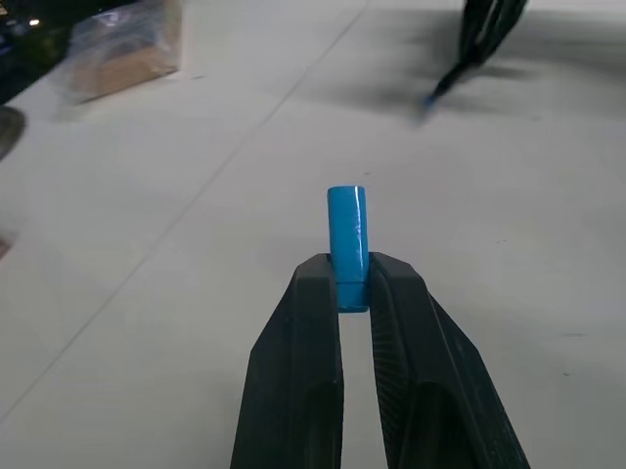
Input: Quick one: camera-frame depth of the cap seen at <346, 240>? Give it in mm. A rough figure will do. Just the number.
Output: 97
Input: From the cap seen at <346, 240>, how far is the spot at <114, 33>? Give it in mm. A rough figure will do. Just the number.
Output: 494
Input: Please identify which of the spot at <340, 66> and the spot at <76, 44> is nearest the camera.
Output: spot at <340, 66>
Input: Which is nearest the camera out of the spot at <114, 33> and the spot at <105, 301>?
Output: spot at <105, 301>
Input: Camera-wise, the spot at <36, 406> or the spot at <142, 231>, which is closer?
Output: spot at <36, 406>
